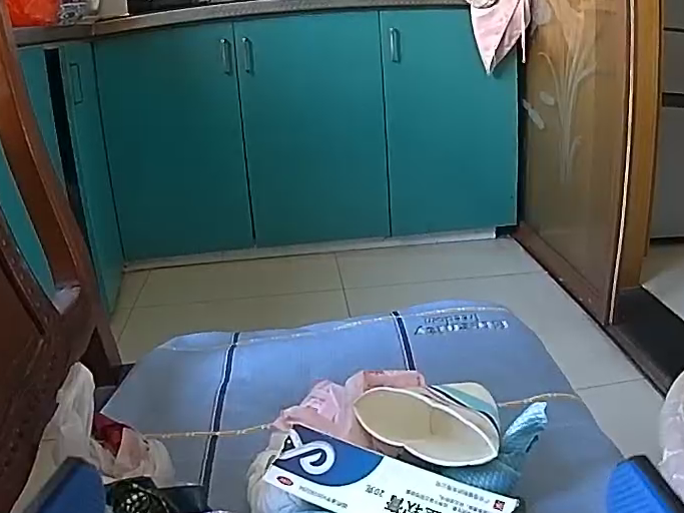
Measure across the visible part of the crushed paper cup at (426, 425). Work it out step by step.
True span ≈ 8.3 cm
Edge pixels: (363, 428), (498, 423)
Span in the image = √((498 - 363)² + (428 - 423)²) = 135 px
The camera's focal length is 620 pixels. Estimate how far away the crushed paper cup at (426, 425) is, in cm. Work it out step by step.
Depth = focal length · true span / span in the image = 620 · 8.3 / 135 = 38.1 cm
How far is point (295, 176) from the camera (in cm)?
181.8
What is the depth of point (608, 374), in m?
1.258
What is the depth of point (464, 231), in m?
1.962
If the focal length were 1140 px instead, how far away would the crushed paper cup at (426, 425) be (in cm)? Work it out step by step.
Depth = focal length · true span / span in the image = 1140 · 8.3 / 135 = 70.1 cm
